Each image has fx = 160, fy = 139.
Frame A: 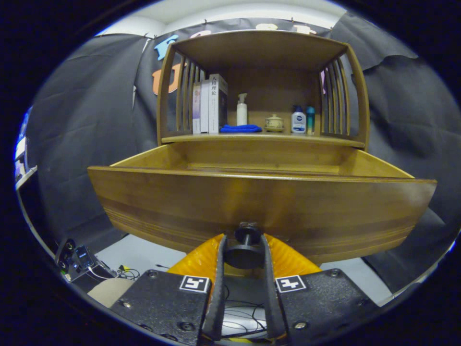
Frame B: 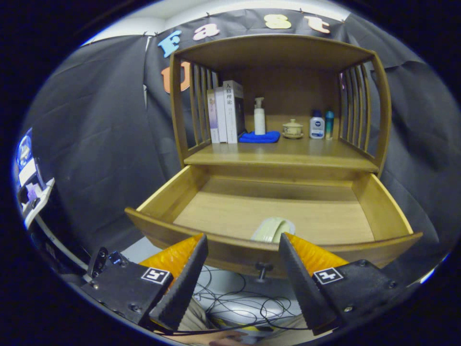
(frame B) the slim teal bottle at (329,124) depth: 20.4 inches
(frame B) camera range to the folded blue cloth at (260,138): 21.4 inches
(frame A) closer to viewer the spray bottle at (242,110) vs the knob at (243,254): the knob
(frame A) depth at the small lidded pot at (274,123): 22.1 inches
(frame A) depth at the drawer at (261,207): 5.1 inches
